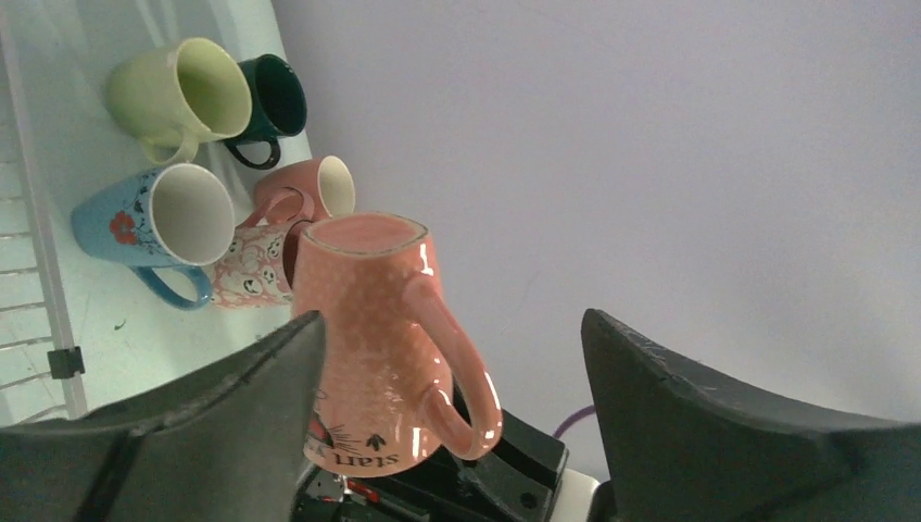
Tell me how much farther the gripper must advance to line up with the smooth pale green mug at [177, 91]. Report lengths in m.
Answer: The remaining forward travel before the fingers are even with the smooth pale green mug at [177, 91] is 0.28 metres.
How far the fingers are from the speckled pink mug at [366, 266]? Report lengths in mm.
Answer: The distance separating the speckled pink mug at [366, 266] from the fingertips is 36 millimetres.
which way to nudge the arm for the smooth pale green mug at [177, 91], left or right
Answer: Compared with the jaws, the smooth pale green mug at [177, 91] is off to the left.
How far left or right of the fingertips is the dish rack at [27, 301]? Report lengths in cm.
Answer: Laterally, the dish rack at [27, 301] lies away from the gripper tips by 32 centimetres to the left.
